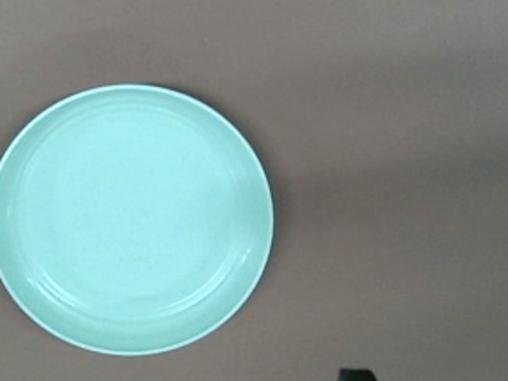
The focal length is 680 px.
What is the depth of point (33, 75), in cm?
46.8
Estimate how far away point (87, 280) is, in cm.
49.6
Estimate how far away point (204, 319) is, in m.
0.490
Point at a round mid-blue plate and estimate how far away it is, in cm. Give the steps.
Location: (129, 214)
Edges: (129, 86), (129, 354)
Apparent span = 354 - 86 = 268 px
Physical span ≈ 19.7 cm
Distance from the camera = focal length × physical span / apparent span = 680 × 19.7 / 268 = 50.0 cm
